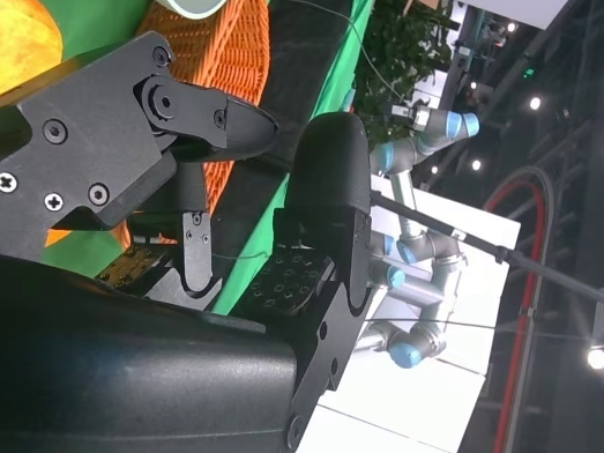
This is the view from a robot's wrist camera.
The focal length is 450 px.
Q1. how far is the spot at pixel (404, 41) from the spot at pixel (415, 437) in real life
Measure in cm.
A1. 437.3cm

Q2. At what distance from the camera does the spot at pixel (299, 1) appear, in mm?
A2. 1171mm

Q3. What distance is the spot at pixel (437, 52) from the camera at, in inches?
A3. 205.2in

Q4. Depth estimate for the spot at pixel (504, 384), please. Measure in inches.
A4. 193.2in

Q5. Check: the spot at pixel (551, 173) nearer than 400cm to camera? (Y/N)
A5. N

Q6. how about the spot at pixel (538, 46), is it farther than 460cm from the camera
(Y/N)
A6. Y

